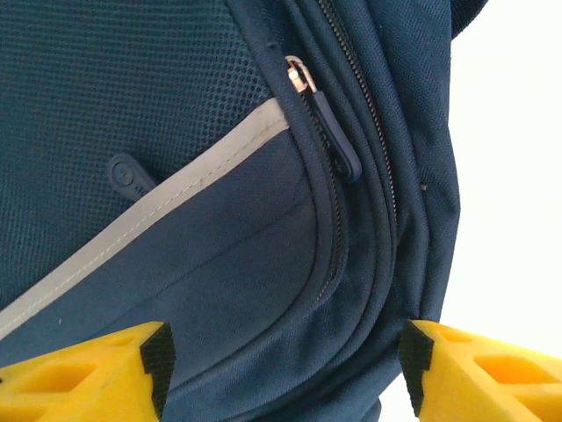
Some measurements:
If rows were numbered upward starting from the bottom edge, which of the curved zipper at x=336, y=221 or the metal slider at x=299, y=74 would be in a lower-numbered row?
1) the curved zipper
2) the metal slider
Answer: 1
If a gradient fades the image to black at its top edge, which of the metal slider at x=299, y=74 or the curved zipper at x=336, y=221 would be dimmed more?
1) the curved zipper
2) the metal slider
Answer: 2
